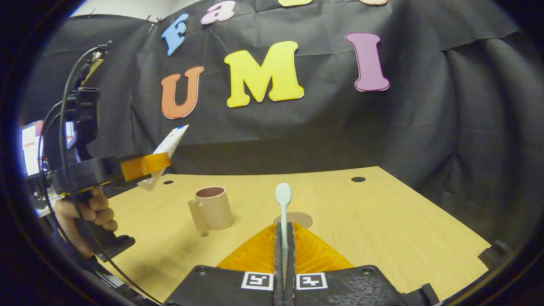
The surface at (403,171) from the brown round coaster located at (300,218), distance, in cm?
~58.2 centimeters
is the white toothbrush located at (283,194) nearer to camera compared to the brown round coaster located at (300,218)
yes
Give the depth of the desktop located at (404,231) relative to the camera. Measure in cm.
~25.2 centimeters
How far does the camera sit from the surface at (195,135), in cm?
~85.3 centimeters
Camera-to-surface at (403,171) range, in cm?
~65.2 centimeters
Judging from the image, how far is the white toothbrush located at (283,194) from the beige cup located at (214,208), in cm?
~24.6 centimeters
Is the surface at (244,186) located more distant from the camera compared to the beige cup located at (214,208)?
yes
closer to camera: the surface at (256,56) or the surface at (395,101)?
the surface at (395,101)
